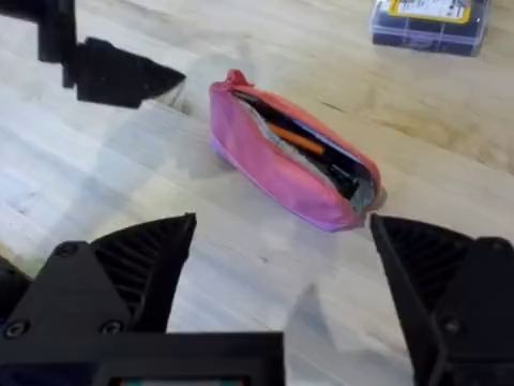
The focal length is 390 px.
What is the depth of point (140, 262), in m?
0.142
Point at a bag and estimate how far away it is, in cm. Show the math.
Position in the image: (303, 165)
Edge pixels: (210, 94), (364, 210)
Span in the image = √((364 − 210)² + (210 − 94)²) = 193 px
True span ≈ 21.6 cm
Distance from the camera = focal length × true span ÷ span in the image = 390 × 21.6 ÷ 193 = 43.6 cm
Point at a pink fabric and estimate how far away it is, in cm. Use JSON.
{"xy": [293, 187], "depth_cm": 42.1}
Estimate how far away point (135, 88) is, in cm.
32.7
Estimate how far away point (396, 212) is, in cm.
44.5
